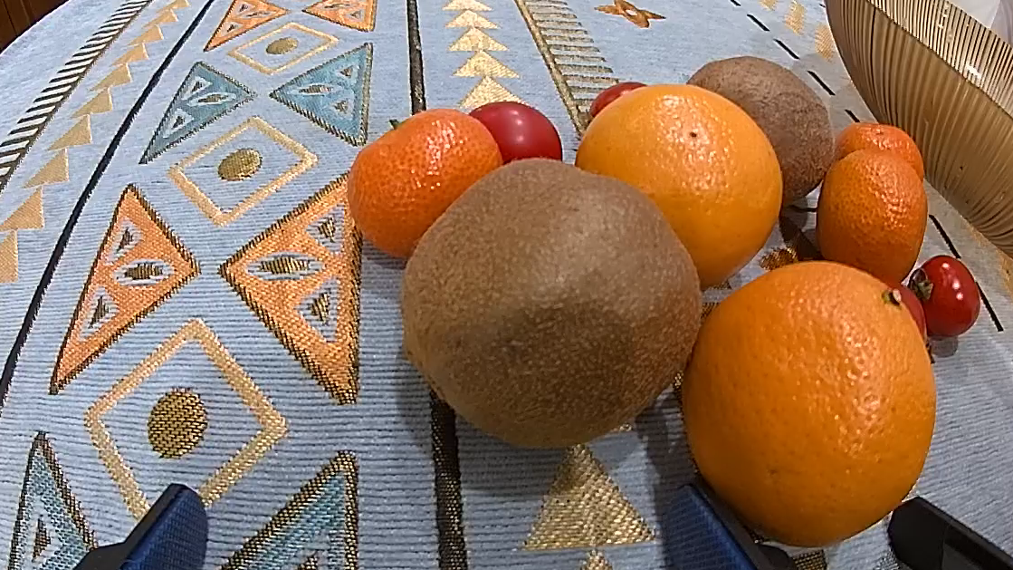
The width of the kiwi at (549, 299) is 5.4 centimeters.
